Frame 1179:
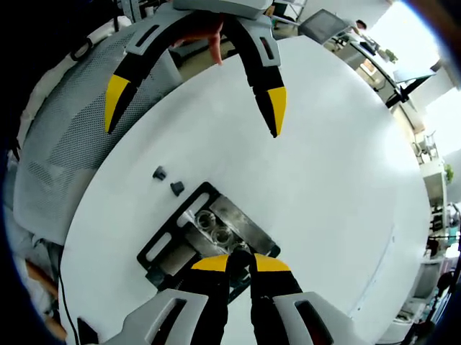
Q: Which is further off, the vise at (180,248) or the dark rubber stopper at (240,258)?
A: the vise
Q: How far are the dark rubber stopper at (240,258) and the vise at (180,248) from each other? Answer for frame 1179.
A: 3.1 in
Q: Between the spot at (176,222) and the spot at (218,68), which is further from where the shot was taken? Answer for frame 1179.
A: the spot at (218,68)
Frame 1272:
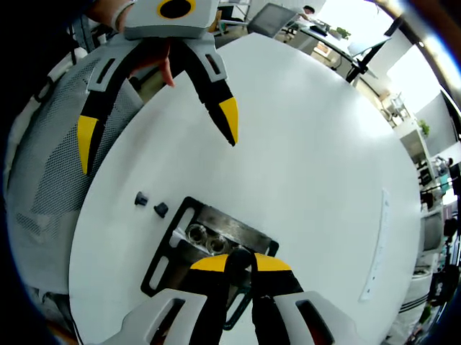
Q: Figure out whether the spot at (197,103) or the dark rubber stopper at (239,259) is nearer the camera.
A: the dark rubber stopper at (239,259)
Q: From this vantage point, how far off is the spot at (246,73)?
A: 11.1 in
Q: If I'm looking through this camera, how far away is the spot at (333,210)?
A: 8.8 in
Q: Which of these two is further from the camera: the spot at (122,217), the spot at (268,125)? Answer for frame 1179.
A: the spot at (122,217)
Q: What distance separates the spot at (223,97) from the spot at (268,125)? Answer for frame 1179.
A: 5.2 in
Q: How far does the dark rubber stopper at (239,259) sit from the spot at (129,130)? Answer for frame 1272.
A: 9.8 in
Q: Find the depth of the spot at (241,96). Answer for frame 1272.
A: 10.0 in
